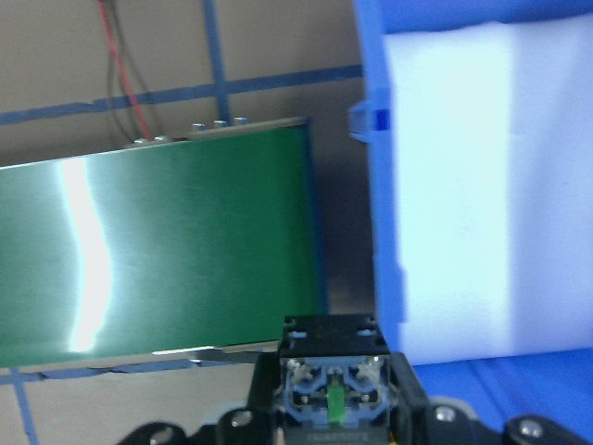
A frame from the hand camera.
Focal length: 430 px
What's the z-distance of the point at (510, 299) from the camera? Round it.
about 34 cm
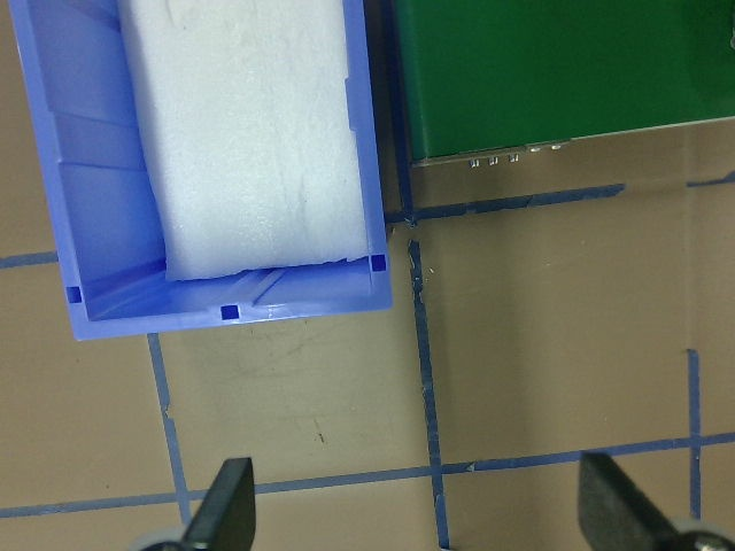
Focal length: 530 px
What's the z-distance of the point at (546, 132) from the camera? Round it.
about 37 cm
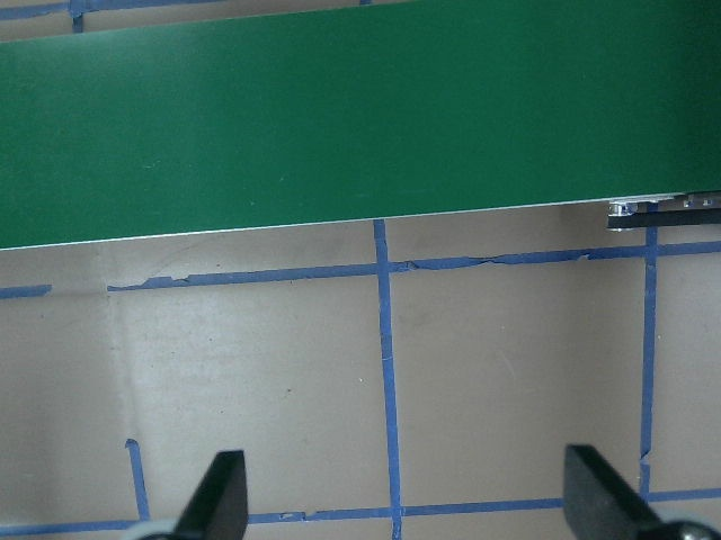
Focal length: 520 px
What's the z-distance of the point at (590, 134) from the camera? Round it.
about 38 cm
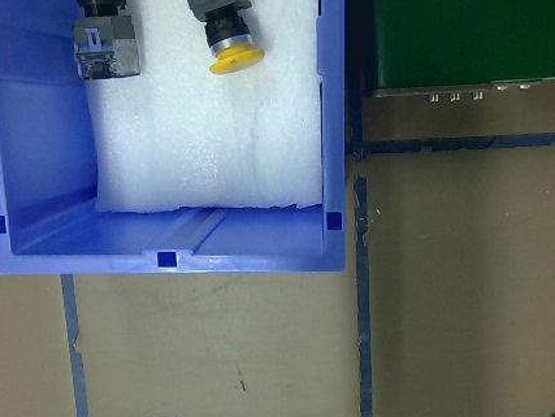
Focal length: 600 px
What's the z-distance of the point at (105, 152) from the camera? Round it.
about 43 cm
